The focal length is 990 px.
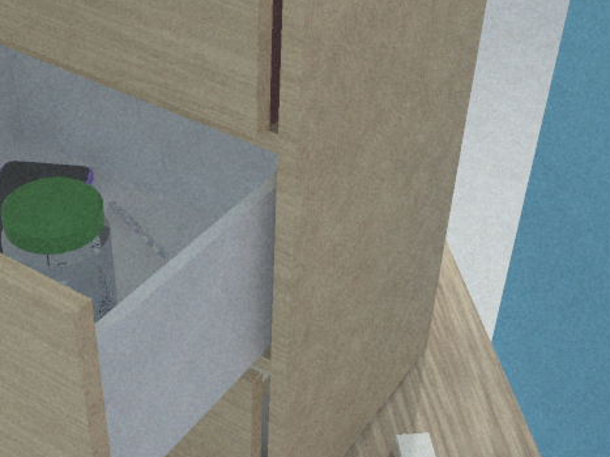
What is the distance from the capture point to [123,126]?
2.357ft

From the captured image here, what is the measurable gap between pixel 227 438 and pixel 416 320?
22.1cm

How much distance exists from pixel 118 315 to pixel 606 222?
3.515 ft

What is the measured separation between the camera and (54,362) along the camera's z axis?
449 millimetres

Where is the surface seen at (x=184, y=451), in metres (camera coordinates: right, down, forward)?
(-0.086, 0.159, 0.701)

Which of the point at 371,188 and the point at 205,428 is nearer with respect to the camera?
the point at 371,188

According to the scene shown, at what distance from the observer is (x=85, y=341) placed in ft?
1.426

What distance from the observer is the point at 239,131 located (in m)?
0.506

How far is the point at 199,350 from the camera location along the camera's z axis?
1.766ft

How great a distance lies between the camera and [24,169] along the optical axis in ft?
2.430

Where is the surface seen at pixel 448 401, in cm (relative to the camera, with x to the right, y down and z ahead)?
(12.1, 14.5, 82.9)

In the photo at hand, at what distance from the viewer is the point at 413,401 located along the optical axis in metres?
0.827

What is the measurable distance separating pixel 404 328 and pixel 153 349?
339 millimetres

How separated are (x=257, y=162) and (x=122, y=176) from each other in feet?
0.455

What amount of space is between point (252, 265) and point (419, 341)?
1.080 ft

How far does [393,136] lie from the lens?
61.8 centimetres

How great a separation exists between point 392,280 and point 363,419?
13.6cm

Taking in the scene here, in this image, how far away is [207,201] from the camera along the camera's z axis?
28.00 inches

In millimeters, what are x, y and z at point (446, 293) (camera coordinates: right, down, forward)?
(134, 61, 937)
